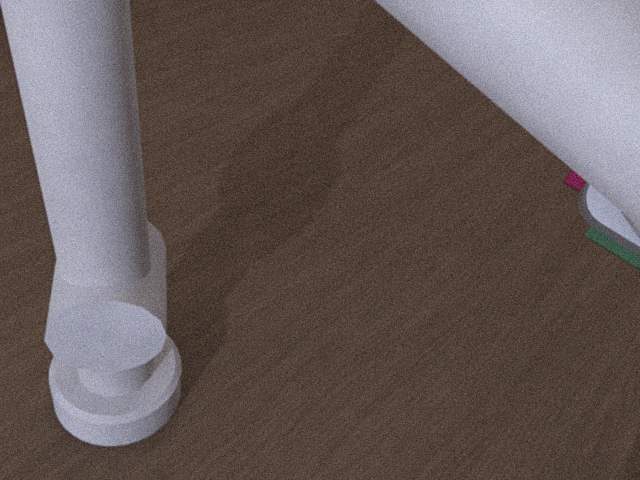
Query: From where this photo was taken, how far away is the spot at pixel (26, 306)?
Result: 53.0 cm
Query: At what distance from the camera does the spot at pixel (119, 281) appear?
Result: 37.5 cm
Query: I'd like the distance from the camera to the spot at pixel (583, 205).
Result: 34.2 cm
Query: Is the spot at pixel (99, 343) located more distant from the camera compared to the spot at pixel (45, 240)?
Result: nope
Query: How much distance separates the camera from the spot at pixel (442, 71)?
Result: 90.1 cm
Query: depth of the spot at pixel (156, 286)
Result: 39.8 cm
